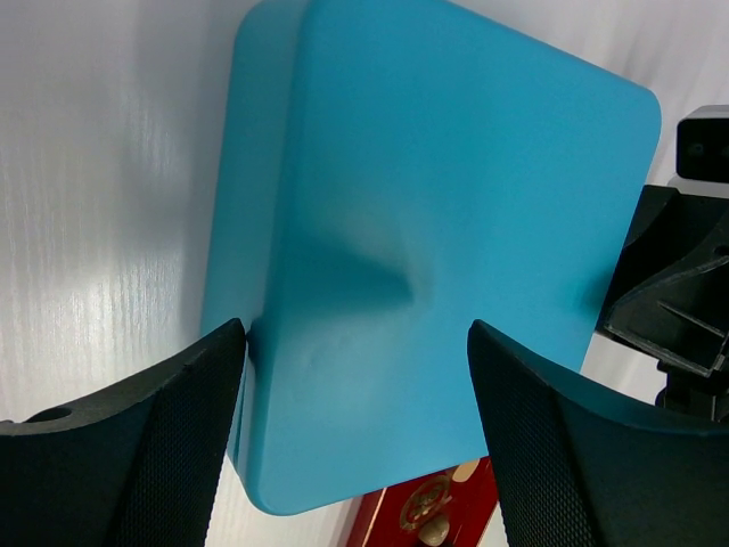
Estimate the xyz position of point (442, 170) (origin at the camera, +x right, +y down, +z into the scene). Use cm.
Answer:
(2.6, -3.5, 14.9)

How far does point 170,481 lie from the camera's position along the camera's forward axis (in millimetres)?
87

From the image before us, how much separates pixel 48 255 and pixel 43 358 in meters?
0.04

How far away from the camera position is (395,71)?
12.8cm

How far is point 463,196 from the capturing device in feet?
0.52

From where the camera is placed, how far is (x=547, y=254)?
192 millimetres

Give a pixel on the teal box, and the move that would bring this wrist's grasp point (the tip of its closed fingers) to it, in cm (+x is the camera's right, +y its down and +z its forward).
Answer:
(432, 228), offset (2.6, -3.5, 0.6)

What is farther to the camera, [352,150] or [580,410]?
[352,150]

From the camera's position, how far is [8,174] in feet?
0.45

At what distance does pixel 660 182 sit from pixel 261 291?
41.0cm

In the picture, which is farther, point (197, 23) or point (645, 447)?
point (197, 23)

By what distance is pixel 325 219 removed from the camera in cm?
13.3

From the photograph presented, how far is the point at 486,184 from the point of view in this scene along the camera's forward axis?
0.16 m

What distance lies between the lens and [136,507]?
0.245 feet

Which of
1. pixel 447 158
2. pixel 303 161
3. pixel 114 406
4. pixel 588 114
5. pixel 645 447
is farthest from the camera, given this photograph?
pixel 588 114

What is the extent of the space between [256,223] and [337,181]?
29 mm

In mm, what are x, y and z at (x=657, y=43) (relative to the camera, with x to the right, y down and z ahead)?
(209, -166, 317)

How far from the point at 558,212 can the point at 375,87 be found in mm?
102
